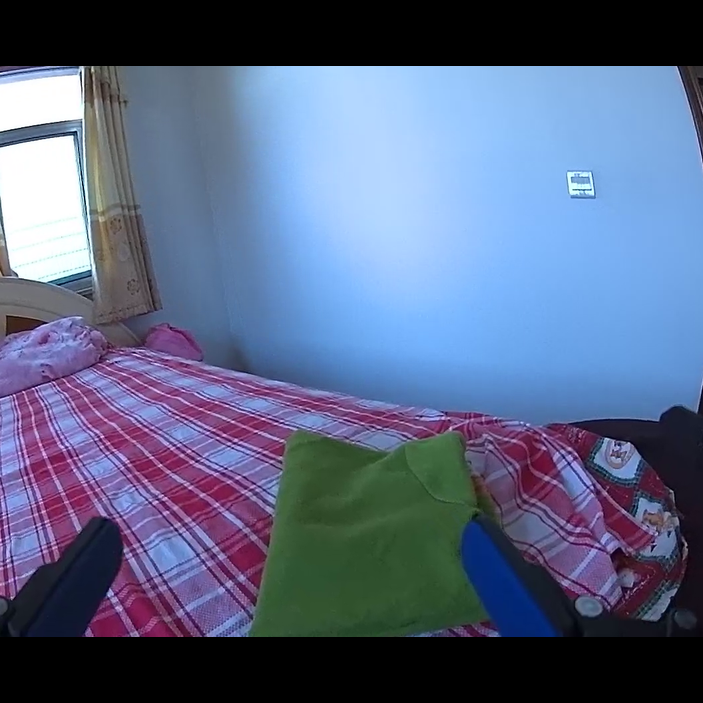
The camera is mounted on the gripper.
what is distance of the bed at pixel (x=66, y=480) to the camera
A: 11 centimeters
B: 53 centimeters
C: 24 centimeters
B
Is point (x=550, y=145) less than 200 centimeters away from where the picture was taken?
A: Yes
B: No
A
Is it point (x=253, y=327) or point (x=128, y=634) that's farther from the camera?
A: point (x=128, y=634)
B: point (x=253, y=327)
B
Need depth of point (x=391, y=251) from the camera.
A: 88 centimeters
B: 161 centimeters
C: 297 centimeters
B
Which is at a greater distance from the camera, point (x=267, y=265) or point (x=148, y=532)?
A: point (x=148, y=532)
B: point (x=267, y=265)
B
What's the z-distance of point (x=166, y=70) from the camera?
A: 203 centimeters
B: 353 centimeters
A
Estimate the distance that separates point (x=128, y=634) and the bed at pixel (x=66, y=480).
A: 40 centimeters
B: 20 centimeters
A
